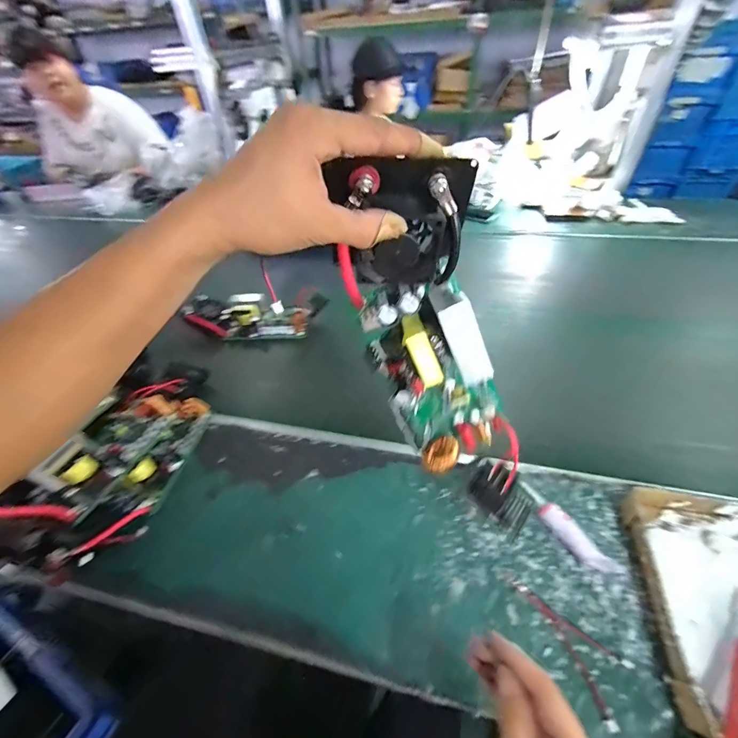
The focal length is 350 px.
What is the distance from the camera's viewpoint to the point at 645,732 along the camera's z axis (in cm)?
32.9

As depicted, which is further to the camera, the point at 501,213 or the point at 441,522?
the point at 501,213

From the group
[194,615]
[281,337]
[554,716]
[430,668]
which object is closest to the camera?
[554,716]

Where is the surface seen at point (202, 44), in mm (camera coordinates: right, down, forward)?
(-533, -1040, 1136)

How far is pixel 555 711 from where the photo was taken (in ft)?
0.754

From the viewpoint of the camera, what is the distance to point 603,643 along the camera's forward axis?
37.5cm

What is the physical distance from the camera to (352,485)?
20.72 inches

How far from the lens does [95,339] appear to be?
0.213m

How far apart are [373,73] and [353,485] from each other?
1.527 metres

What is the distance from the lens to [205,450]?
58.4 centimetres

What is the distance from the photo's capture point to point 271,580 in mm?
454

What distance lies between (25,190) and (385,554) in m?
2.353

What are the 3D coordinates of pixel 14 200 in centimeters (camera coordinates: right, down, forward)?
(-170.4, -80.9, 170.2)

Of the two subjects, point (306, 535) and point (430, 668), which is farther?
point (306, 535)

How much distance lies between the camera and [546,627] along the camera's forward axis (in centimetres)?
39.3

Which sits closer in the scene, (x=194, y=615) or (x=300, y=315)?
(x=194, y=615)

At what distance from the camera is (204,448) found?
587 mm

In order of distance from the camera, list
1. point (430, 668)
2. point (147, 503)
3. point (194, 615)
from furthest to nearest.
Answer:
point (147, 503), point (194, 615), point (430, 668)

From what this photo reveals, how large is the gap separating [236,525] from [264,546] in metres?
0.053

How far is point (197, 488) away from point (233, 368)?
0.977 ft

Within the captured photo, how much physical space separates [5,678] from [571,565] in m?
1.133

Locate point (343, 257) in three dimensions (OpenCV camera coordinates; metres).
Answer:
(-0.019, -0.081, 0.256)

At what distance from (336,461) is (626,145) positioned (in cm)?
139.2
